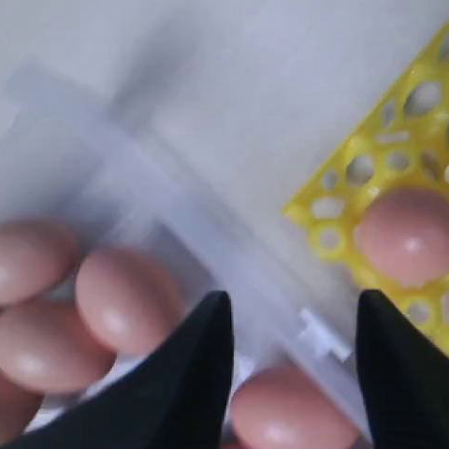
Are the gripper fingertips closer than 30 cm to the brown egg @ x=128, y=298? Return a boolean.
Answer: true
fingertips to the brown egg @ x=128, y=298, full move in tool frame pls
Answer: left by 7.2 cm, down by 3.9 cm and forward by 7.6 cm
